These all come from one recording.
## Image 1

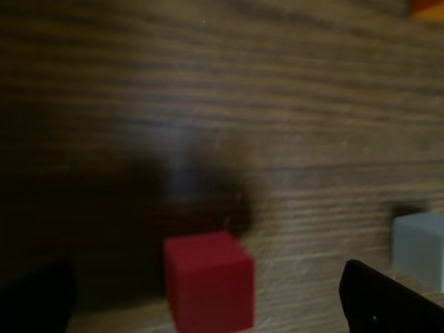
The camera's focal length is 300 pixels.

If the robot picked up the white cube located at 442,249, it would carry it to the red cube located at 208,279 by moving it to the left in the frame.
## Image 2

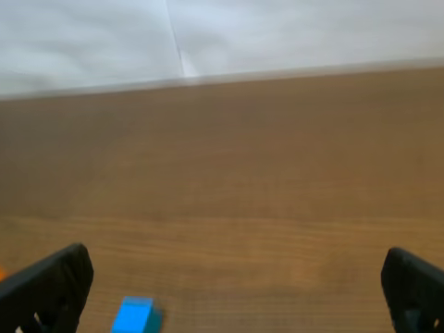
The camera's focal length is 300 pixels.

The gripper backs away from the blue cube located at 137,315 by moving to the right.
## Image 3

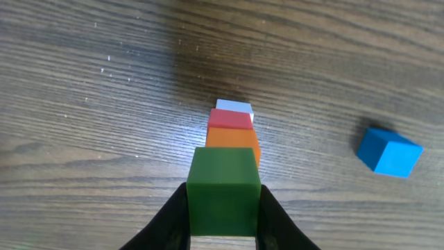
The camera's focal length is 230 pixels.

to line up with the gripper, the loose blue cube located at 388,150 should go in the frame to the left.
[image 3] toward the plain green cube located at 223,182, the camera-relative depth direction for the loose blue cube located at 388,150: closer
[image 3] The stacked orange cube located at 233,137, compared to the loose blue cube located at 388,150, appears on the left side in the image.
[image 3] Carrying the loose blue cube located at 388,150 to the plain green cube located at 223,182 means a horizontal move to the left in the frame.
